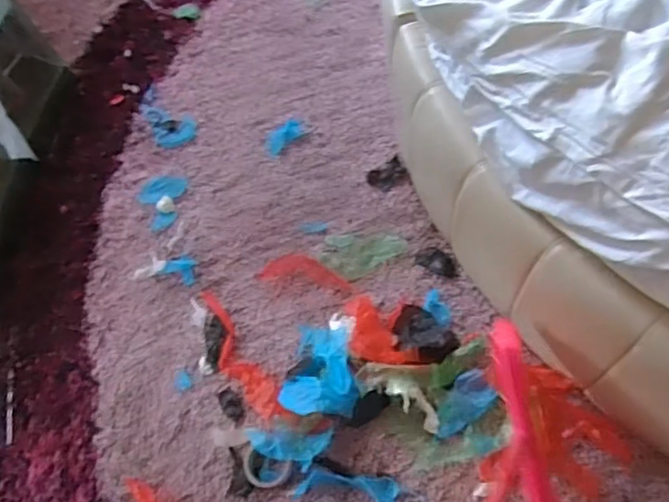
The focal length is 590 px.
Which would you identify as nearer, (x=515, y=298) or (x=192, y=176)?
(x=515, y=298)

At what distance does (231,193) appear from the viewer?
1418 mm

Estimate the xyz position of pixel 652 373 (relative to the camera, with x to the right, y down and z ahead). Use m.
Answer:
(0.479, 0.184, 0.893)

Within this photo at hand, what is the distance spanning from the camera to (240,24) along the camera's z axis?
1633 mm

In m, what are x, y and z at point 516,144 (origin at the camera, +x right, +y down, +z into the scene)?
(0.281, -0.165, 0.916)

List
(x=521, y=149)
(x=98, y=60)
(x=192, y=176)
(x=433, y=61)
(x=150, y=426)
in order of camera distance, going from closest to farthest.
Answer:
(x=521, y=149) < (x=433, y=61) < (x=150, y=426) < (x=192, y=176) < (x=98, y=60)

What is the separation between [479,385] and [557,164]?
1.601 feet

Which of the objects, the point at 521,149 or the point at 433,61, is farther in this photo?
the point at 433,61

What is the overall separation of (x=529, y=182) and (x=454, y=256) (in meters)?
0.385

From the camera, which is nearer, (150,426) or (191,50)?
(150,426)

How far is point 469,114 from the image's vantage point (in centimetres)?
101.2

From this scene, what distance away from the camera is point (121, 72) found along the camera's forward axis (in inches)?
62.55

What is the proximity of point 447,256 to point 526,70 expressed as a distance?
0.513 m

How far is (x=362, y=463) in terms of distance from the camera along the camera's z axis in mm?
1135

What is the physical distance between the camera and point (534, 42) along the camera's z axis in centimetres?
85.8

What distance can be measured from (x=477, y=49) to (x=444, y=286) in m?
0.518

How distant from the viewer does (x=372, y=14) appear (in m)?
1.585

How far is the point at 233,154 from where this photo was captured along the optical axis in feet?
4.810

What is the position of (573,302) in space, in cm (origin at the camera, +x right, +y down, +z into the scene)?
(37.9, 8.2, 94.1)

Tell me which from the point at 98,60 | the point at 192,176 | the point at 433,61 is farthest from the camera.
the point at 98,60

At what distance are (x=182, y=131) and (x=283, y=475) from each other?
872mm

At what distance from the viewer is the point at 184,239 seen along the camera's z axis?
4.531 feet

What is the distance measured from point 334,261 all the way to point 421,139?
331mm
